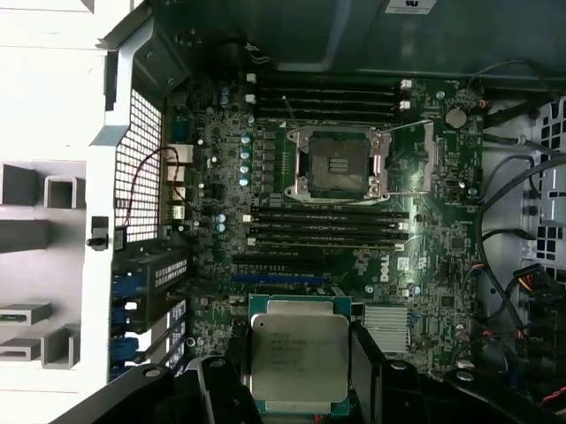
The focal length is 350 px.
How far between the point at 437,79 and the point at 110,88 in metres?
0.299

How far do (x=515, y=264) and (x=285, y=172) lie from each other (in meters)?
0.257

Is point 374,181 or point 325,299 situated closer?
point 325,299

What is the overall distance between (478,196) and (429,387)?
29.3 cm

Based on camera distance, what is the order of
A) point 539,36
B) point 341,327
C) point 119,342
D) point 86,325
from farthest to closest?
1. point 539,36
2. point 119,342
3. point 86,325
4. point 341,327

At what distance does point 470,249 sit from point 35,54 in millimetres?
495

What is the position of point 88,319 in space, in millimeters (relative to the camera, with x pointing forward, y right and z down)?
(197, -109, 57)

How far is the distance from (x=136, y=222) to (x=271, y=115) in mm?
166

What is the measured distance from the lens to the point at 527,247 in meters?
0.357

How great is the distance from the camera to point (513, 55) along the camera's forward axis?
0.297 metres

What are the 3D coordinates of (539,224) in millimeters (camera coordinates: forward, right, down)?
(350, 260, 6)

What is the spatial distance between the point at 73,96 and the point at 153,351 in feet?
0.926

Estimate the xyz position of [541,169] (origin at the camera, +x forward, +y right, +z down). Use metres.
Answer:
(0.278, 0.209, -0.040)

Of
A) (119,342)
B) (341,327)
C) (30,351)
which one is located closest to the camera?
(341,327)

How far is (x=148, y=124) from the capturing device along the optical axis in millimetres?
278

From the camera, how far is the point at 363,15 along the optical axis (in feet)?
0.823

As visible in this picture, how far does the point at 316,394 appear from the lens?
0.152 metres

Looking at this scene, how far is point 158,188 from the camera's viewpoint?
12.18 inches

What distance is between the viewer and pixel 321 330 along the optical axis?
0.501ft

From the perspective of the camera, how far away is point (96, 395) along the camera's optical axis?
0.087 metres

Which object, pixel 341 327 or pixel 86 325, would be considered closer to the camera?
pixel 341 327

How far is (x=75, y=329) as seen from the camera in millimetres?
353

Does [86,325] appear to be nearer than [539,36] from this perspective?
Yes
